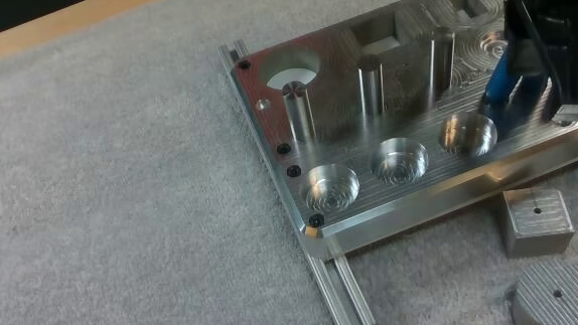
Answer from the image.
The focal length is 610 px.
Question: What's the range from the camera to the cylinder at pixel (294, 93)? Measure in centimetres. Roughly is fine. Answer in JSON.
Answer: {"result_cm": 41}

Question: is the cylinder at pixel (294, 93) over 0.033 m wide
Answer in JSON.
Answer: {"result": false}

